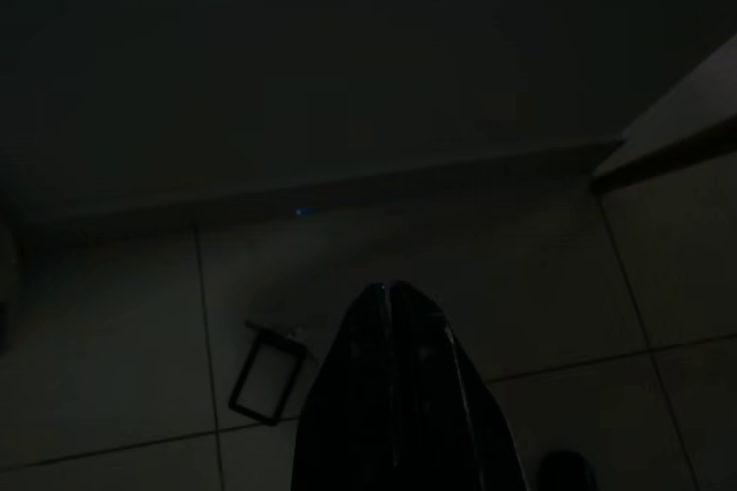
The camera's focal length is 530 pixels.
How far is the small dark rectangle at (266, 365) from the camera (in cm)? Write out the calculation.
True size ≈ 10.9 cm
Edges: (245, 415), (280, 334)
Apparent size = √((280 - 245)² + (415 - 334)²) = 88 px
Depth = focal length × true size / apparent size = 530 × 10.9 / 88 = 65.6 cm
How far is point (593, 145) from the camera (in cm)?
73.1
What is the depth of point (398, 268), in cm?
75.1
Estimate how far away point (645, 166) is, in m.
0.72
